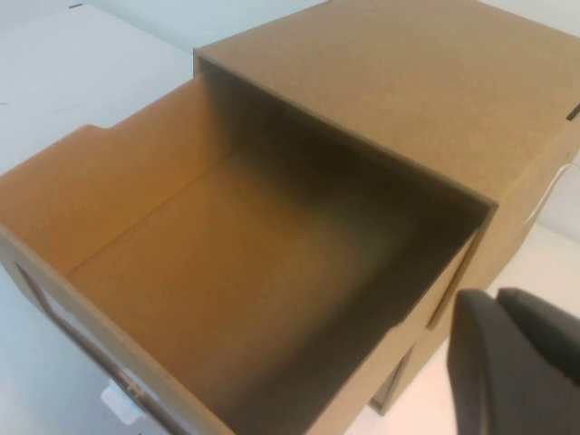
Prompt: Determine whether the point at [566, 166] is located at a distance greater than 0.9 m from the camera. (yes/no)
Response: no

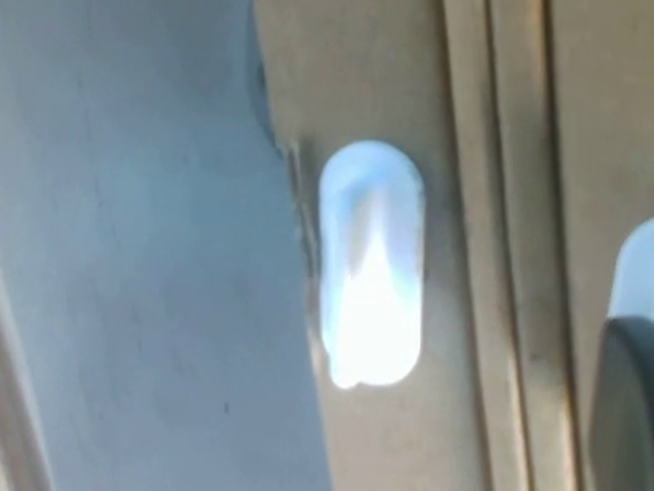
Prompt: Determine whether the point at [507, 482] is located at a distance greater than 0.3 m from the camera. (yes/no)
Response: no

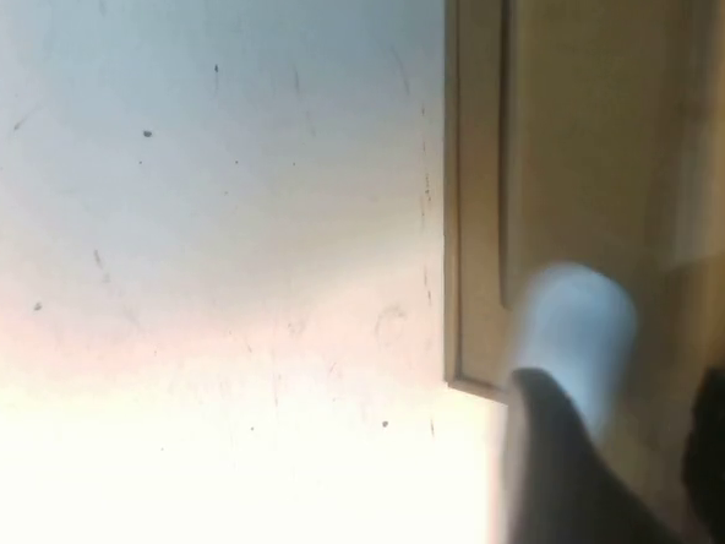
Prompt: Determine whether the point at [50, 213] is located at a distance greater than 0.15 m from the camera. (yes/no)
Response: yes

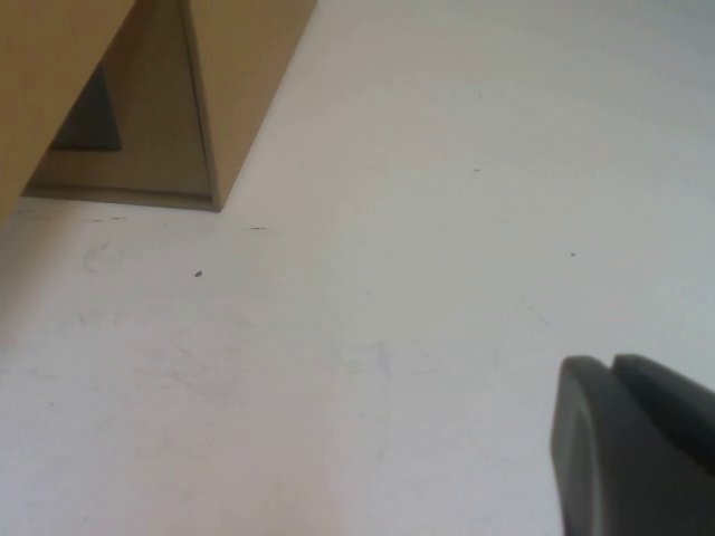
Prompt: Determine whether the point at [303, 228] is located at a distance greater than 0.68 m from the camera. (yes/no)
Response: no

